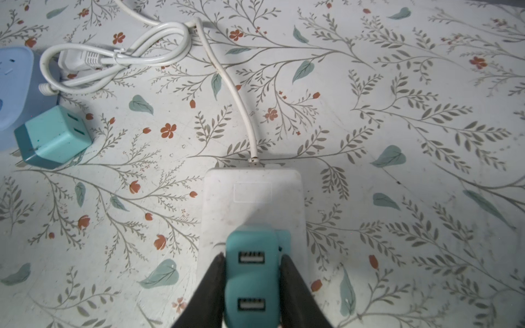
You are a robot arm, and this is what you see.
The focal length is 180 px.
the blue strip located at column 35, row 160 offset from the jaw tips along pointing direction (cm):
8.8
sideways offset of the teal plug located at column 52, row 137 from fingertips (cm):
left by 18.0
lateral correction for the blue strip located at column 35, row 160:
left
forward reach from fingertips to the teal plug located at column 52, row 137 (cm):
9.8
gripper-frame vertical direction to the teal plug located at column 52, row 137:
up
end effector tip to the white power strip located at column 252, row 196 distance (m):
0.051
